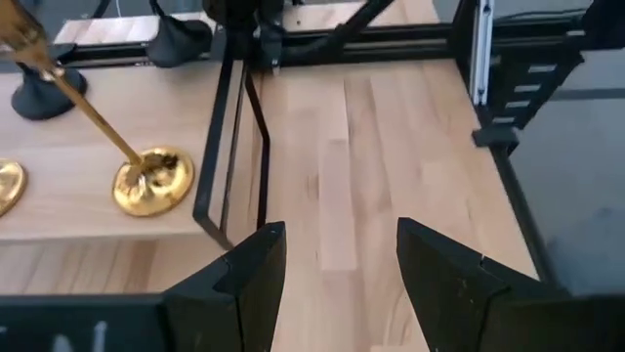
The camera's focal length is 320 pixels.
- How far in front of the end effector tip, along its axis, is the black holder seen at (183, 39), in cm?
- 24.5 cm.
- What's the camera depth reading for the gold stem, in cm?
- 18.2 cm.
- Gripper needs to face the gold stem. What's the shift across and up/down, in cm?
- 14.9 cm left, 3.7 cm up.
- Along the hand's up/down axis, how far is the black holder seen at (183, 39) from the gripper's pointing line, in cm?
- 7.9 cm up.
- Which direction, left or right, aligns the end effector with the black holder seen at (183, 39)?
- Left.
